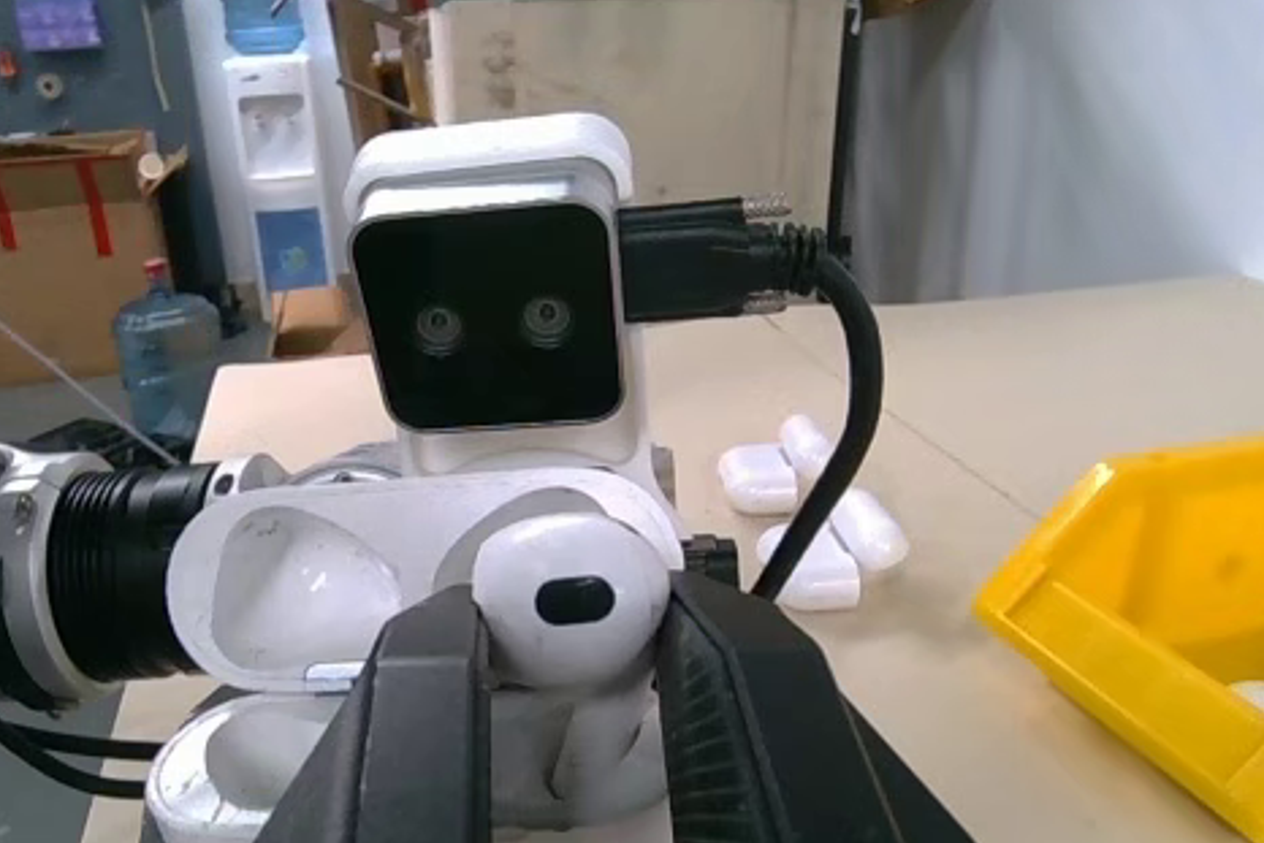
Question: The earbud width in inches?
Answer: 0.7 inches

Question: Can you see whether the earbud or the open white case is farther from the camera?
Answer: the open white case

